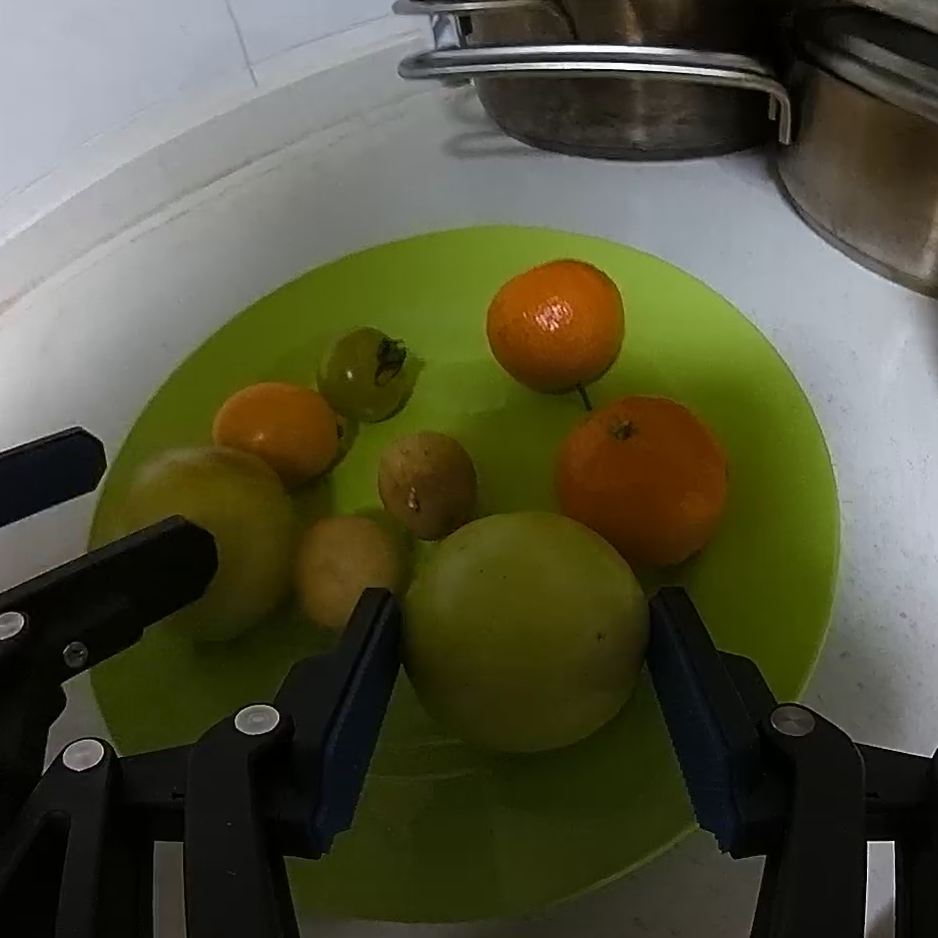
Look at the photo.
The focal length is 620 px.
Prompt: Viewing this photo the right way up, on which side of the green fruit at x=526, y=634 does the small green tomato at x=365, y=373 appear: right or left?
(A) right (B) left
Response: (B) left

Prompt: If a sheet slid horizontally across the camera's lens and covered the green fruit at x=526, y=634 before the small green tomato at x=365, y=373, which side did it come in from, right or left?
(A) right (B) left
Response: (A) right

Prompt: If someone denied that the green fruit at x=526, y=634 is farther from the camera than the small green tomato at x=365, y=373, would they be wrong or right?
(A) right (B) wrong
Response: (A) right

